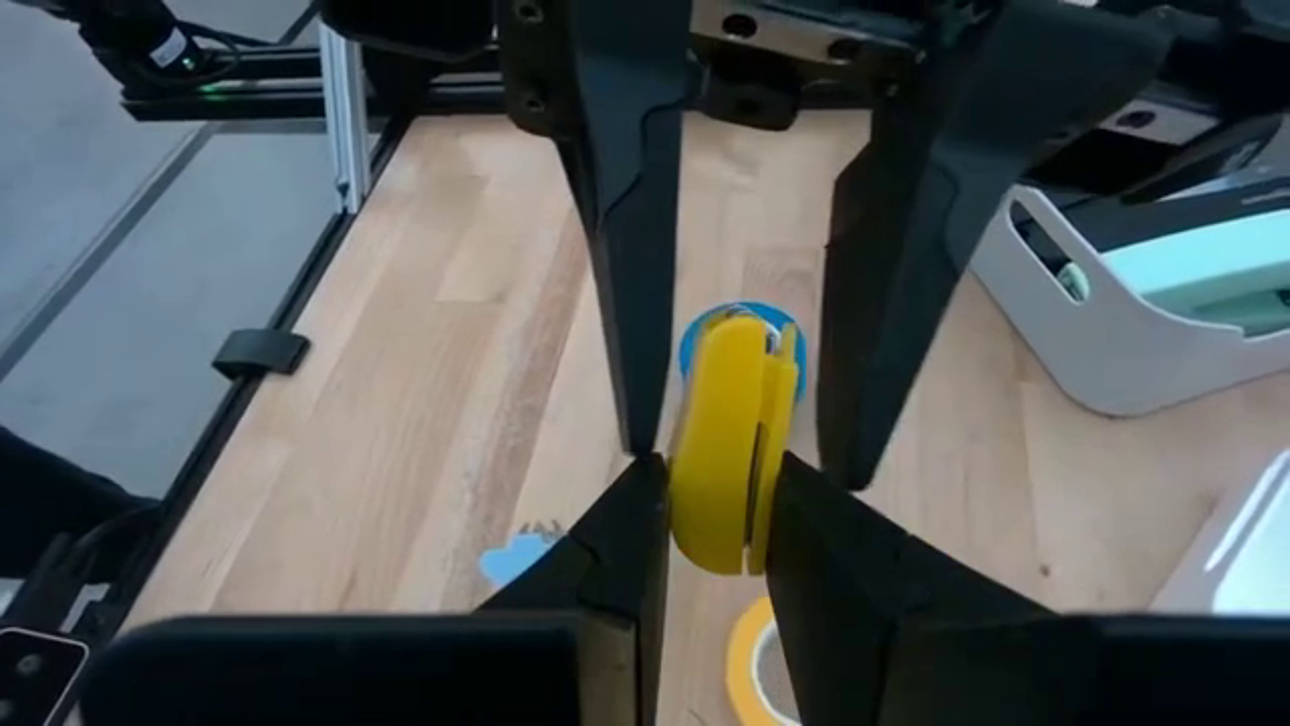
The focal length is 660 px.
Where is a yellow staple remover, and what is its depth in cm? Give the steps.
Position in the image: (726, 454)
Edge pixels: (676, 432), (785, 444)
Size in the image = sqrt((785 - 676)^2 + (444 - 432)^2) = 110 px
Physical size ≈ 1.6 cm
Depth = focal length * physical size / size in the image = 660 * 1.6 / 110 = 9.6 cm
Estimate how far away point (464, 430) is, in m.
0.35
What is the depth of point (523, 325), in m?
0.38
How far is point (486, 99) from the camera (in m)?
0.50
